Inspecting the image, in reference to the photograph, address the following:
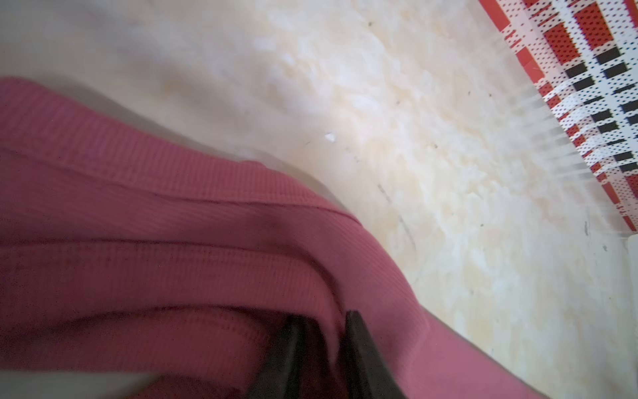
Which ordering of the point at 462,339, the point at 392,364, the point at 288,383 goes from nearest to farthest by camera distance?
1. the point at 288,383
2. the point at 392,364
3. the point at 462,339

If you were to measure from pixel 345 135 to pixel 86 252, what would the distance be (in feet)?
0.384

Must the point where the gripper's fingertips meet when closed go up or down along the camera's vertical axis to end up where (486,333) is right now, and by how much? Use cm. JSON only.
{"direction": "down", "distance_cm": 4.3}

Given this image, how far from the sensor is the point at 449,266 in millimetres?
157

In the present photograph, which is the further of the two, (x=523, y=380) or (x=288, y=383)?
(x=523, y=380)

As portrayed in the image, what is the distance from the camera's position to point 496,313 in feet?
0.577

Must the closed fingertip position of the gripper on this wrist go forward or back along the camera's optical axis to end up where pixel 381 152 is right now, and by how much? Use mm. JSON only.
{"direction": "forward", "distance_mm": 51}

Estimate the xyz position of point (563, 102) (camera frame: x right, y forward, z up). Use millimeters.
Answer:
(439, 407, 163)

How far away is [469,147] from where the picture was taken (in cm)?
20.4

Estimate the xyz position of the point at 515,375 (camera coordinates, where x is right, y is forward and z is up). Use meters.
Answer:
(0.149, 0.174, -0.129)

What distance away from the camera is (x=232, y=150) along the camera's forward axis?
9.8 cm

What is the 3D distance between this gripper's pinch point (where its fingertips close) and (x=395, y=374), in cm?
5.0

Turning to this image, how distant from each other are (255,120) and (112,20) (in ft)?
0.195

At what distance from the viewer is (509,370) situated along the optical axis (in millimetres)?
171

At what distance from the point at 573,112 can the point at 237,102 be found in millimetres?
603

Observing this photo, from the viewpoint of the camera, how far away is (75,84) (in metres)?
0.076

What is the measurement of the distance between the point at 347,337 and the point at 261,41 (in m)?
0.135

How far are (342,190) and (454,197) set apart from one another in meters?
0.107

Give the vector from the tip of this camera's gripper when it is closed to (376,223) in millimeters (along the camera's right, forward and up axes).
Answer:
(32, 38, 37)

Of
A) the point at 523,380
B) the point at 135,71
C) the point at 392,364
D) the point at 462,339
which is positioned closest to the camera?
the point at 135,71

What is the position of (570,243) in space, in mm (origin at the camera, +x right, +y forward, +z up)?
(320, 290, -55)

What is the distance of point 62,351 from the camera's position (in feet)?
0.200

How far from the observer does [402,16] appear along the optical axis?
7.37 inches

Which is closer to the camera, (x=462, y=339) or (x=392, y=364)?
(x=392, y=364)

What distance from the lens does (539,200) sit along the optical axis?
265 mm

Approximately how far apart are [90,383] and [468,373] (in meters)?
0.187

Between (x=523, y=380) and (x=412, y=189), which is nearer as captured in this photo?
(x=412, y=189)
